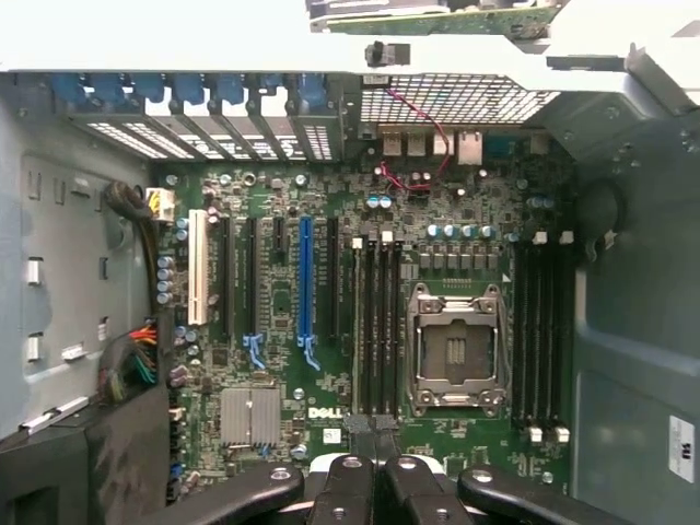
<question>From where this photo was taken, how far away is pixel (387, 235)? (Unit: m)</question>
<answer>0.320 m.</answer>
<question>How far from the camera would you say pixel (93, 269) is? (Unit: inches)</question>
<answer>10.6 in.</answer>
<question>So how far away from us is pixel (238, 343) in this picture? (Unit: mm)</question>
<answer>341 mm.</answer>
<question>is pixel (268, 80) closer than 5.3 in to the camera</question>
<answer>No.</answer>
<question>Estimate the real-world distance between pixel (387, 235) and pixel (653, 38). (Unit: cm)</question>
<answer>18.6 cm.</answer>
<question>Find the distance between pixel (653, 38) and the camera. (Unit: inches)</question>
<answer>7.6 in.</answer>
